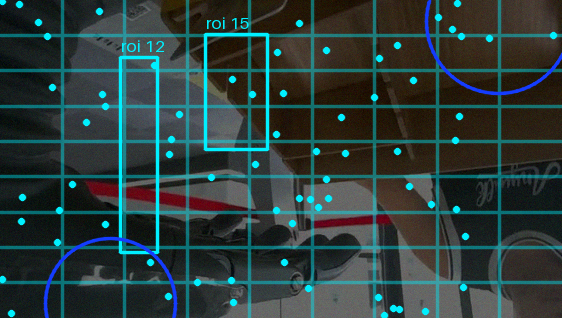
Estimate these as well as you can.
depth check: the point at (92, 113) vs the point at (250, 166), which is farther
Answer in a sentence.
Measured from the camera, the farther of the point at (92, 113) and the point at (250, 166) is the point at (92, 113).

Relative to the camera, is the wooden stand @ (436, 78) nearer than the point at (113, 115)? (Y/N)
Y

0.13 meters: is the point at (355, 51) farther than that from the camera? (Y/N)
Y

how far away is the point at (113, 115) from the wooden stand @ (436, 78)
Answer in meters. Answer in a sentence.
Between the wooden stand @ (436, 78) and the point at (113, 115), the distance is 2.86 meters.

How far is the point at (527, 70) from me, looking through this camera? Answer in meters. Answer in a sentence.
The z-distance from the camera to the point at (527, 70) is 0.22 meters.

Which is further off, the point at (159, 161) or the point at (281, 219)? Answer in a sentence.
Depth comparison of the point at (159, 161) and the point at (281, 219): the farther is the point at (159, 161).

